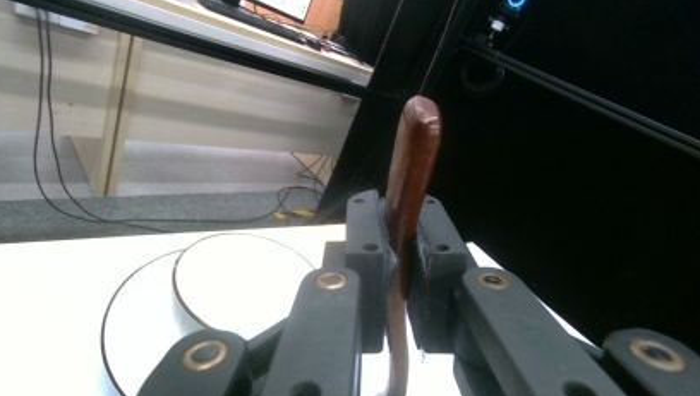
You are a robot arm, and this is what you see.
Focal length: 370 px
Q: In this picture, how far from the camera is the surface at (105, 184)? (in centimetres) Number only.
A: 131.5
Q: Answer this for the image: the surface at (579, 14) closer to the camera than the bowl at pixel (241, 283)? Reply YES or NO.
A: NO
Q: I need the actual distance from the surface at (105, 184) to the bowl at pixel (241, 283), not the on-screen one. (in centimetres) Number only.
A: 127.6
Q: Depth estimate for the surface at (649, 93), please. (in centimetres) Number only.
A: 110.5
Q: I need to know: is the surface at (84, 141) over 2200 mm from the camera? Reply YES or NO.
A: NO
